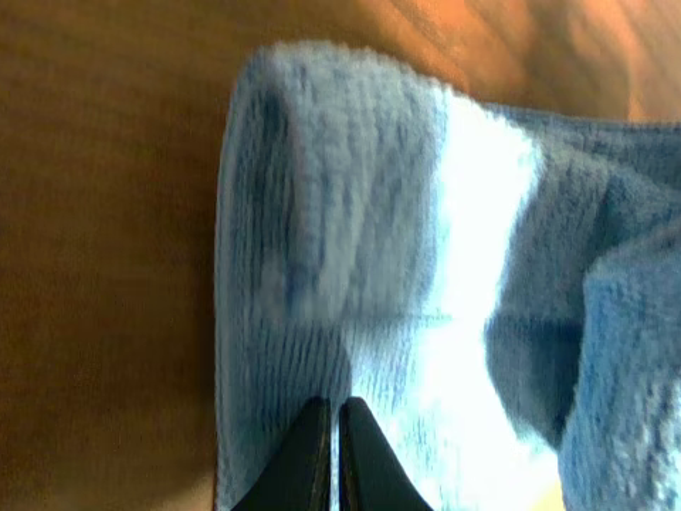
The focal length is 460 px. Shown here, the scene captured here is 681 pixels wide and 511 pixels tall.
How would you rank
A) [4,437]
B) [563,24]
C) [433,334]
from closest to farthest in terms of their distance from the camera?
[4,437], [433,334], [563,24]

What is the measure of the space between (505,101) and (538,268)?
47 millimetres

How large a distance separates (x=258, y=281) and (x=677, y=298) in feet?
0.25

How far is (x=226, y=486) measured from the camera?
8.9 centimetres

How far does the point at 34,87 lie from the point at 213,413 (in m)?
0.06

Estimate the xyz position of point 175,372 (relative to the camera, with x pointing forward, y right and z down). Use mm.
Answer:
(83, -30, 21)

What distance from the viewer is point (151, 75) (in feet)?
0.23

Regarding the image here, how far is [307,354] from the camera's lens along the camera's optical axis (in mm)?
89

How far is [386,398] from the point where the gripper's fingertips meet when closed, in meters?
0.02

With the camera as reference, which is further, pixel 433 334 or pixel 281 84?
pixel 433 334

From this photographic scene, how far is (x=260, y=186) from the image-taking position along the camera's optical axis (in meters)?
0.08

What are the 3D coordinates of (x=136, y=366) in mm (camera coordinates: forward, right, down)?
(78, -35, 19)

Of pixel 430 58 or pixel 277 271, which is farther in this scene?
pixel 430 58

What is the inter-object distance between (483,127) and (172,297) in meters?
0.07

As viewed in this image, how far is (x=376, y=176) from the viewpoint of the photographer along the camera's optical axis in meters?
0.09

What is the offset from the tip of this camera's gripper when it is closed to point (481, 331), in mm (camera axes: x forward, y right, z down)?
(26, 40, -14)

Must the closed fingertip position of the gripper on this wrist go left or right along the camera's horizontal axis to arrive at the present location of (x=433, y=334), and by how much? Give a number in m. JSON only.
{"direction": "right", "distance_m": 0.025}

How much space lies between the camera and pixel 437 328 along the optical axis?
0.363ft

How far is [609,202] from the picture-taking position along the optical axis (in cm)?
12.4

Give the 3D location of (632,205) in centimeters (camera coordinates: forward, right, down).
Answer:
(12.2, 7.6, -1.3)

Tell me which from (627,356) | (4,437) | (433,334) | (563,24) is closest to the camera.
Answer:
(4,437)

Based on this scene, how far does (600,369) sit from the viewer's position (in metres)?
0.09

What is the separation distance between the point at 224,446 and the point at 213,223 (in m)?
0.04

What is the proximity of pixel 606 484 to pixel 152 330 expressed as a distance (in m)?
0.09

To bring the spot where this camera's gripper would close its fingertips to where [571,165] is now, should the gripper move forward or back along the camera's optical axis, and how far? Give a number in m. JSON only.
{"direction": "forward", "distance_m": 0.025}

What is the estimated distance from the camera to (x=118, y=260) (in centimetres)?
7.3
